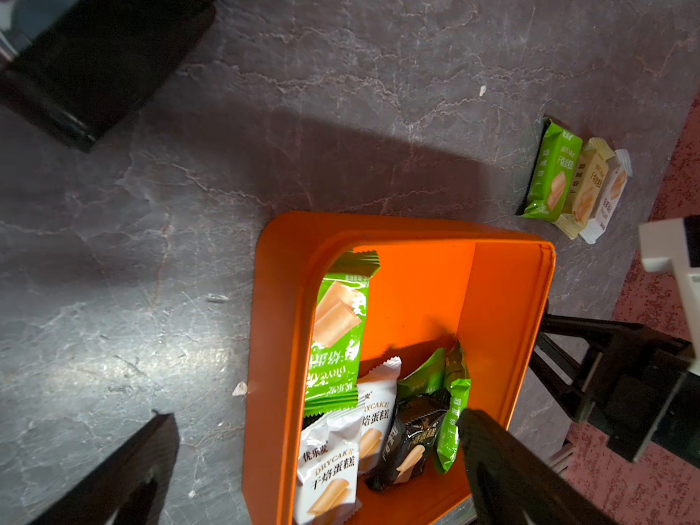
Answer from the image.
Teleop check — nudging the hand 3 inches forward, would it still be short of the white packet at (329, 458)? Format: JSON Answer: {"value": false}
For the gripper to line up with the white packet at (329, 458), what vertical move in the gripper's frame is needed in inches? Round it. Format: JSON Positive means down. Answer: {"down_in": 3}
